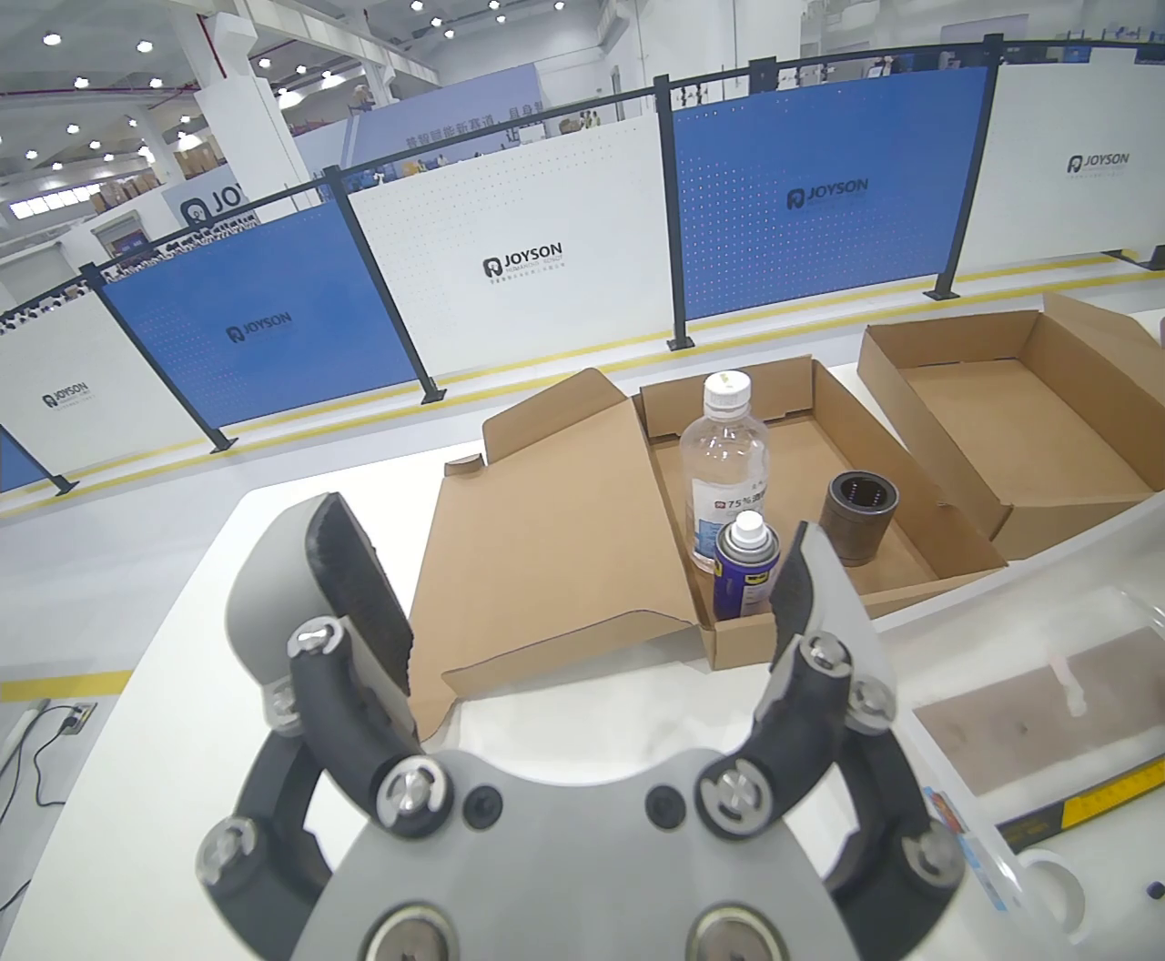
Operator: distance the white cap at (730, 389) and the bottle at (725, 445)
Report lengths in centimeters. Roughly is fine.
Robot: about 4 cm
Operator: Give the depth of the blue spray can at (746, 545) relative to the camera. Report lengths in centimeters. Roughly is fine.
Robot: about 29 cm
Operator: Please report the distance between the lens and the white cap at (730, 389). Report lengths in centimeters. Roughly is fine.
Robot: about 28 cm
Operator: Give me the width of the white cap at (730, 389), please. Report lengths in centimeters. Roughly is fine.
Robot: about 3 cm
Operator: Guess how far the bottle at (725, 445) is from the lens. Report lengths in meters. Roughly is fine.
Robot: about 0.31 m
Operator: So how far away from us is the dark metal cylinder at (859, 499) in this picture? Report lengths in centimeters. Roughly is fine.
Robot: about 36 cm
